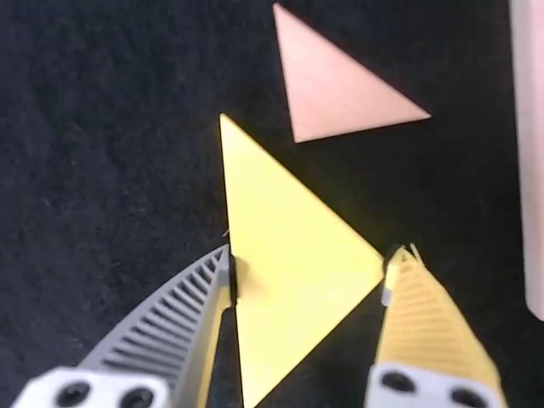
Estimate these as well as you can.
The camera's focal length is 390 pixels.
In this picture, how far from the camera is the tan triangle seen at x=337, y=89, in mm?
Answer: The camera is 102 mm from the tan triangle seen at x=337, y=89.
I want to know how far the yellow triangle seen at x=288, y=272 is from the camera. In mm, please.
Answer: I'd say 111 mm.
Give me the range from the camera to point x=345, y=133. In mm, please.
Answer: Approximately 106 mm.
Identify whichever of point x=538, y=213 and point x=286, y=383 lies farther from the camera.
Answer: Looks like point x=286, y=383.
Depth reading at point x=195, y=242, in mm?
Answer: The camera is 119 mm from point x=195, y=242.
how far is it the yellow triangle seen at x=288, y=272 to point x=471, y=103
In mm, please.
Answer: Estimated: 66 mm.
